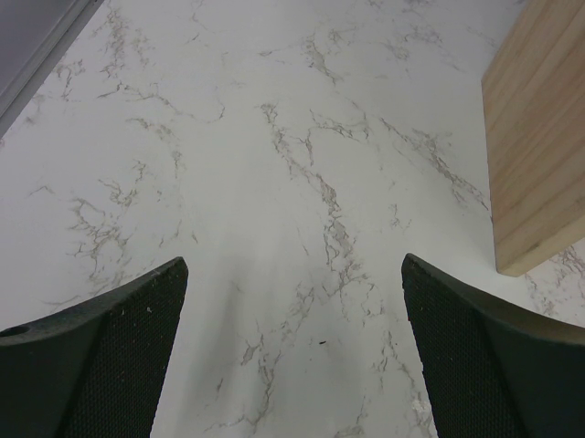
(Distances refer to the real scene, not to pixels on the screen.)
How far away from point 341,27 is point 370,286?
10.69 inches

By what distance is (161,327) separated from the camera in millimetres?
122

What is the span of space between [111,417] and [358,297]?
157mm

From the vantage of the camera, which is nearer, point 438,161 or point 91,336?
point 91,336

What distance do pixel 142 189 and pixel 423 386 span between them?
0.222 meters

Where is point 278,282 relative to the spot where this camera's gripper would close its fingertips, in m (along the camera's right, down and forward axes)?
(-0.010, 0.020, 0.075)

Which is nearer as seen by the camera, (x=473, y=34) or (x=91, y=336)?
(x=91, y=336)

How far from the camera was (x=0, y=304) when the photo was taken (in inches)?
8.20

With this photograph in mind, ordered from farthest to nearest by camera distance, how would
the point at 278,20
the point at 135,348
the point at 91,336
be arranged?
the point at 278,20, the point at 135,348, the point at 91,336

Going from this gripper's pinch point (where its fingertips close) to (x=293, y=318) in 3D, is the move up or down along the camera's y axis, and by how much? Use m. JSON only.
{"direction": "down", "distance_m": 0.040}

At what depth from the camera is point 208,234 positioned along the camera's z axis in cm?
23.9

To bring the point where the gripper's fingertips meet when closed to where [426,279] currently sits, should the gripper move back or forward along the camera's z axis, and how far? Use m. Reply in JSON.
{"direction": "back", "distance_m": 0.026}

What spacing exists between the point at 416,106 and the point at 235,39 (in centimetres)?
18.1

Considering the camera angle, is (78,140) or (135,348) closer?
(135,348)

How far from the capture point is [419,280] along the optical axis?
0.131 meters

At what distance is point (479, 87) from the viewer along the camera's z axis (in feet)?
1.072

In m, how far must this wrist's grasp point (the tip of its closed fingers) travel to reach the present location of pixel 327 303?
0.080

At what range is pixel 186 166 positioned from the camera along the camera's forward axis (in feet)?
0.875

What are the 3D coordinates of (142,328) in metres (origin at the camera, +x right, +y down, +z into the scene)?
(-0.047, 0.033, 0.107)

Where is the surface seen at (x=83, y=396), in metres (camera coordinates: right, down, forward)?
(-0.048, 0.039, 0.079)

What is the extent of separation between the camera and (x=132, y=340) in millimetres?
101

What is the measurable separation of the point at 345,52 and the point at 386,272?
224 millimetres

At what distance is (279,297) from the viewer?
22.0 centimetres

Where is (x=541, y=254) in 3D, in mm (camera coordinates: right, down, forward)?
(141, 20, 204)

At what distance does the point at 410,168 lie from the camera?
0.903 ft

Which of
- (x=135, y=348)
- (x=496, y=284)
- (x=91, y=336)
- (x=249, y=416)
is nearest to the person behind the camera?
(x=91, y=336)

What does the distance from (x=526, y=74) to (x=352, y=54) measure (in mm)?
154
